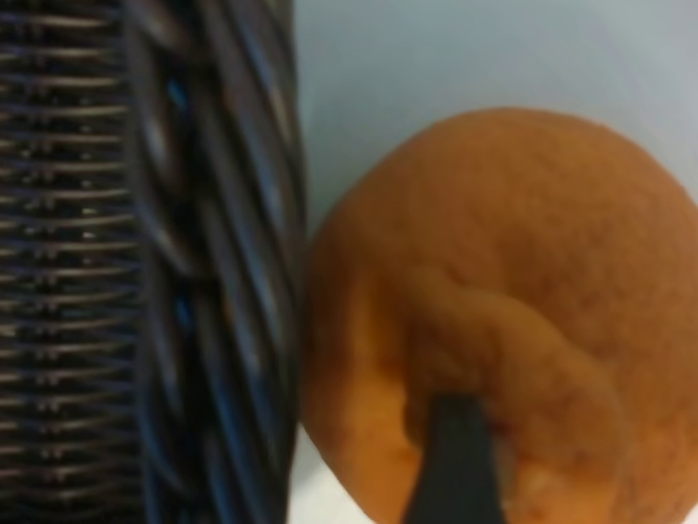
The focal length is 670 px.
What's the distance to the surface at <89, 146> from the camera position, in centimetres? 15.1 cm.
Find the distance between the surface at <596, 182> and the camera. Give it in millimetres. 110 mm.
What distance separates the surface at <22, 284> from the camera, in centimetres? 16.0 cm.
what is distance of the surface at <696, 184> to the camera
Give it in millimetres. 137 mm.
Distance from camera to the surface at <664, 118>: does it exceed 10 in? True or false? False.
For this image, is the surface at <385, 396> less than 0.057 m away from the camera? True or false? False.
